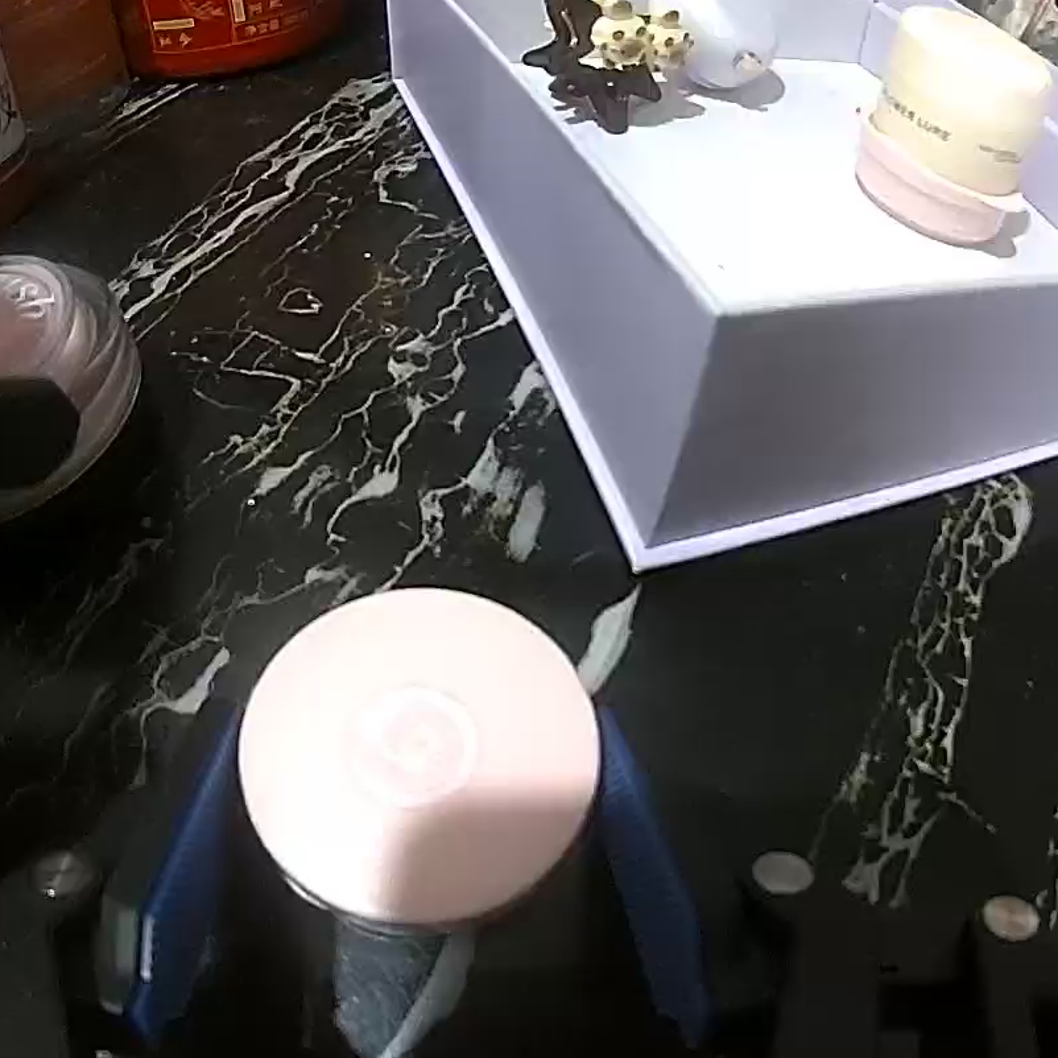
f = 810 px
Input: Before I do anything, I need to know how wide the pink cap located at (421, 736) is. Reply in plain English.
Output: Edge to edge, the pink cap located at (421, 736) spans 4.9 centimetres.
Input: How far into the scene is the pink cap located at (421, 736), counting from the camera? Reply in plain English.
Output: Seen from the camera, the pink cap located at (421, 736) lies at a depth of 10.7 centimetres.
